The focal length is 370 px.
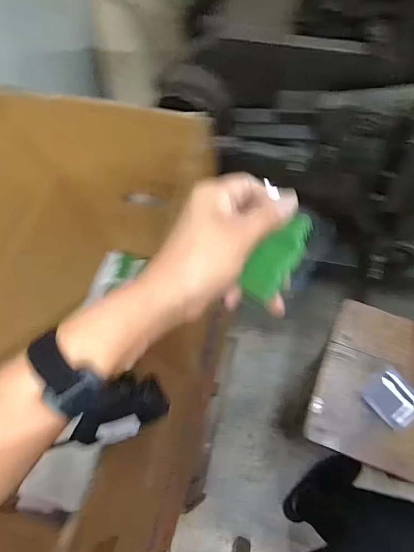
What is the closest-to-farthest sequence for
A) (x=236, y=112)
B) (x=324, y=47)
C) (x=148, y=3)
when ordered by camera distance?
(x=324, y=47)
(x=236, y=112)
(x=148, y=3)

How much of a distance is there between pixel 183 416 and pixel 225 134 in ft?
1.588

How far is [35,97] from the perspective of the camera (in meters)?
0.596

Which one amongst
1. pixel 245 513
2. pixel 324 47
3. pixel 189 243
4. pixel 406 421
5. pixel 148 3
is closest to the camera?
pixel 189 243

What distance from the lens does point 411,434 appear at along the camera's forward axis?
0.501 metres

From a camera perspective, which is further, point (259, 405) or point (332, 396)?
point (259, 405)

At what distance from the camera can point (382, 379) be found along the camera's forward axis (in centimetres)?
53.4

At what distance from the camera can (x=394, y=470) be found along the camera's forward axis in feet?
1.621

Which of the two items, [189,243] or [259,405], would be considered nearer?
[189,243]

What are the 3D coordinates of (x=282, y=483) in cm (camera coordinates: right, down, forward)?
(20.7, 56.6, 90.4)

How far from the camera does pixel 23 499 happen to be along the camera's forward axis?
694 mm

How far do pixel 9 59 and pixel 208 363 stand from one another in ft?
2.764

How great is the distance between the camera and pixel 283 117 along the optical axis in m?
0.639

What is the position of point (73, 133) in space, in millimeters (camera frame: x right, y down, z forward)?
(-203, -214, 655)

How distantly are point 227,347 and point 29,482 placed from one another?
0.568 m

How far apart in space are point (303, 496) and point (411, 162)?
30.89 inches

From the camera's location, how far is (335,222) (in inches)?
36.38

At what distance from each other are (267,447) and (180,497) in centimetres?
36.5

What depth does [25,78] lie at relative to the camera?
1042mm

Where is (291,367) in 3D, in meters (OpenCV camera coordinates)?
(0.246, 0.268, 1.002)

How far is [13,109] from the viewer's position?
578 millimetres

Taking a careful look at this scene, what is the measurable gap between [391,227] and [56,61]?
3.080 ft

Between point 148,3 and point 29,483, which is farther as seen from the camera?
point 148,3
